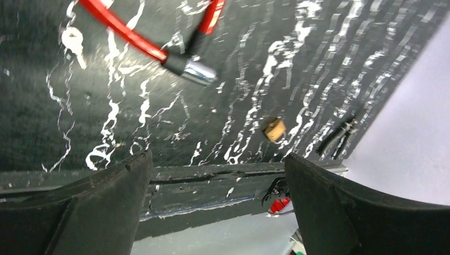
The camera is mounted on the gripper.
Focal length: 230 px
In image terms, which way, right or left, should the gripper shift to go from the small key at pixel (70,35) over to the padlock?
Right
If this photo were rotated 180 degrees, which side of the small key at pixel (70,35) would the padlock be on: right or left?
Left
